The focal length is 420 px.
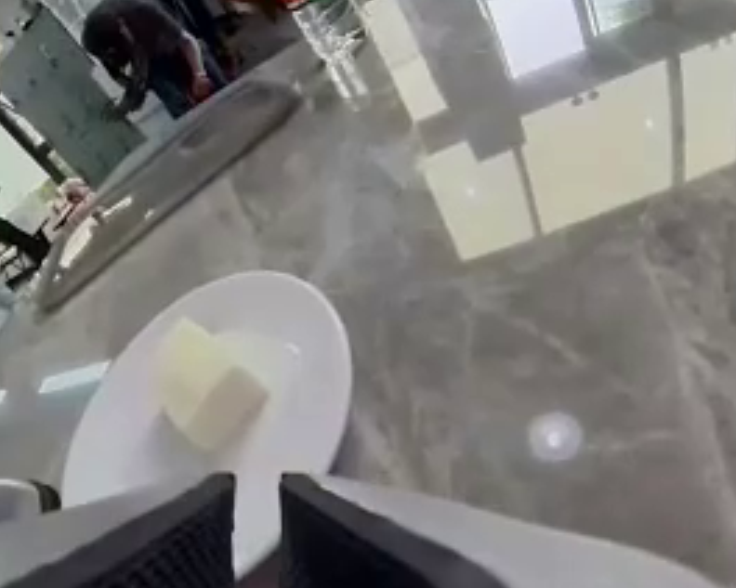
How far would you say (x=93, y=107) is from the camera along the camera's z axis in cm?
248.6

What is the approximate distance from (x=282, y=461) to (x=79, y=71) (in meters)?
3.337

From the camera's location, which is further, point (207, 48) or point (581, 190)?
point (207, 48)

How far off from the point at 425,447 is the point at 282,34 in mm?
3091

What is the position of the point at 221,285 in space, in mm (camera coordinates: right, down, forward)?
(-74, -4, 206)

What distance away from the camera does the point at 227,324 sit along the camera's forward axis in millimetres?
195

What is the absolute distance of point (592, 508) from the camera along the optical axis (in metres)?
0.100

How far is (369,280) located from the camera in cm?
18.5

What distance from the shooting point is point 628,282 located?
0.446 ft

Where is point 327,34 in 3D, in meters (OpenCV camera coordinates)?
(-0.030, -0.264, 0.388)

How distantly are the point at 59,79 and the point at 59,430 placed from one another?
3335 mm

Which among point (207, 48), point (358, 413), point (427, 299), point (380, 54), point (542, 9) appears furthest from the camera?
point (207, 48)

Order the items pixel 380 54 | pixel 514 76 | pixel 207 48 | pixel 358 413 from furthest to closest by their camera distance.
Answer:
pixel 207 48, pixel 380 54, pixel 514 76, pixel 358 413

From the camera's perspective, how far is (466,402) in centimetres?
13.3

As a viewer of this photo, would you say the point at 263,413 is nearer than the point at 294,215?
Yes

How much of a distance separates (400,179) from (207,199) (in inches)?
7.22

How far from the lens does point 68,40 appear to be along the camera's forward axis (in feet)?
6.883

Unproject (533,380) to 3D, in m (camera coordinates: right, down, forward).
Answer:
(0.051, 0.026, 0.130)

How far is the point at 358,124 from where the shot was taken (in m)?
0.291

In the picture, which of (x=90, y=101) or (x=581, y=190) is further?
(x=90, y=101)

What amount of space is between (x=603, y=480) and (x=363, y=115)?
0.269 m

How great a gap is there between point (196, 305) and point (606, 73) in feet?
0.833

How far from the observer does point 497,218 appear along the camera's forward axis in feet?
0.585
